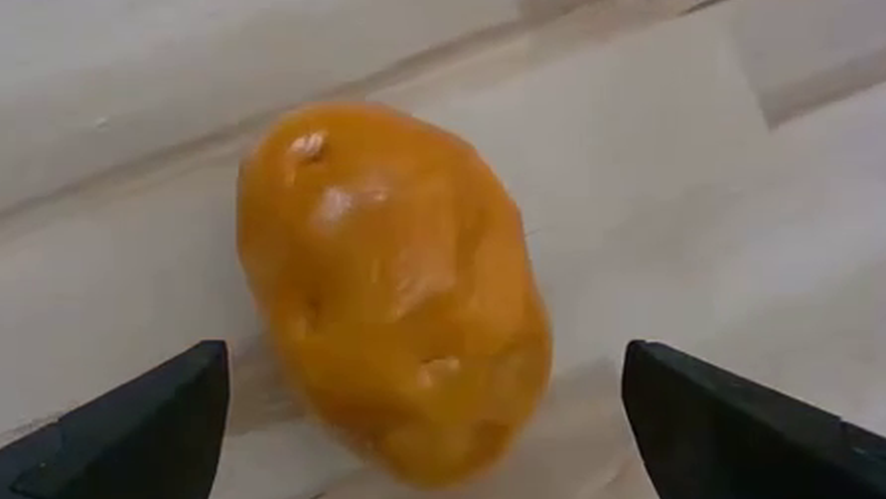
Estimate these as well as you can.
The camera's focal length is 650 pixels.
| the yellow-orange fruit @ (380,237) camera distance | 13.0 cm. |
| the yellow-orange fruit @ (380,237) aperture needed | 5.8 cm. |
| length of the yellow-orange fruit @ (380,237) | 8.7 cm. |
